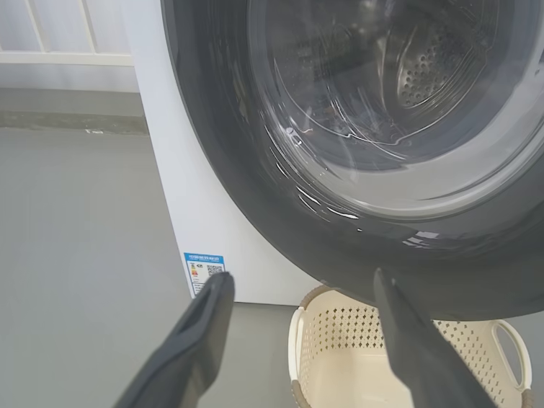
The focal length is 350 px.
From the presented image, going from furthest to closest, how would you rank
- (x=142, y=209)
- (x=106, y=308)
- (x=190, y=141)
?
(x=142, y=209)
(x=106, y=308)
(x=190, y=141)

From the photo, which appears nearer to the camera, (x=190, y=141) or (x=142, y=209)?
(x=190, y=141)

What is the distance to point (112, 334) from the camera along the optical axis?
617mm

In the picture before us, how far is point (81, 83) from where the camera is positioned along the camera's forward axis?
1354 millimetres

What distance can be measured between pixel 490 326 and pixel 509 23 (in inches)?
14.86

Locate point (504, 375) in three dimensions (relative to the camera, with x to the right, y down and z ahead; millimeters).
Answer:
(294, 218, 403)

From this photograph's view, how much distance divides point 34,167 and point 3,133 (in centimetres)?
34.2

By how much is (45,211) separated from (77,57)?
60.2 cm

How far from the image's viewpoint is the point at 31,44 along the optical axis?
1264 millimetres

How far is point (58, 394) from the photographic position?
0.53 meters

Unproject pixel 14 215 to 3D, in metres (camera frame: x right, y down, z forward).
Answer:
(-0.636, 0.029, 0.934)

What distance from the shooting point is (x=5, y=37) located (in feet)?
4.16

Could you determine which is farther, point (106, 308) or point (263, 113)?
point (106, 308)

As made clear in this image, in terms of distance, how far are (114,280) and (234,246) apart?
310 mm

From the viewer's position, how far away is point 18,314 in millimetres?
663

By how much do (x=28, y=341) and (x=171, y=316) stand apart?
23.0 cm

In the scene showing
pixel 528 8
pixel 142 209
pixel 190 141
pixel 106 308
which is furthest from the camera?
pixel 142 209

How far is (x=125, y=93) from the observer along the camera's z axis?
4.504ft

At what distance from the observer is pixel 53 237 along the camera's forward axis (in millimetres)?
845

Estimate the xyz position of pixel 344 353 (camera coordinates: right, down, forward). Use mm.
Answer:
(117, 242, 547)

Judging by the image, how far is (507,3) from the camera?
0.34 metres

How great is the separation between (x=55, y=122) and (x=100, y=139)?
166 millimetres
